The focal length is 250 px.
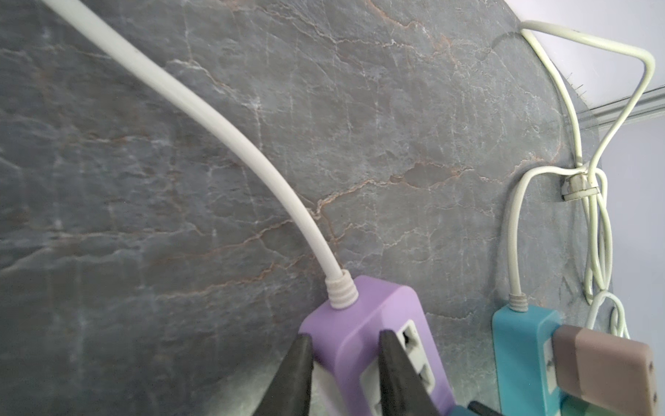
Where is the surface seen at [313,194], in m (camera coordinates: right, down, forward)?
(-0.009, -0.006, 0.123)

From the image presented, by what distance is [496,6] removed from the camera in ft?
0.835

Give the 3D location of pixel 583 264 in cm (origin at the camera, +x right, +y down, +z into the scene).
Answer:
(34.8, 7.3, 33.1)

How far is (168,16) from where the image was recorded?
9.7 centimetres

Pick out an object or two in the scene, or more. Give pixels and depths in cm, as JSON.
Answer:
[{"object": "grey desk", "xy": [402, 104], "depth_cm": 16.3}]

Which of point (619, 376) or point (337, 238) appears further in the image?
point (619, 376)

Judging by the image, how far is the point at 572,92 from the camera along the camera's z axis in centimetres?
37.7

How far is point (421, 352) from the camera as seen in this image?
108mm

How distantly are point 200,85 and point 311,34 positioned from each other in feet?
0.212

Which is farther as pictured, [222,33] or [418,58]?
[418,58]

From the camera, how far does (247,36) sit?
4.41 inches

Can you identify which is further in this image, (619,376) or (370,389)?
(619,376)

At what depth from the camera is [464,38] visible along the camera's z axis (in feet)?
0.695

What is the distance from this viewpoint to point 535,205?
0.858ft

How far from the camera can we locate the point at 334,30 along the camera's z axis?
5.43 inches

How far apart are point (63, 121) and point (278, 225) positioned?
7.5 centimetres

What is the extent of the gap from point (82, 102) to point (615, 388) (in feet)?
1.008
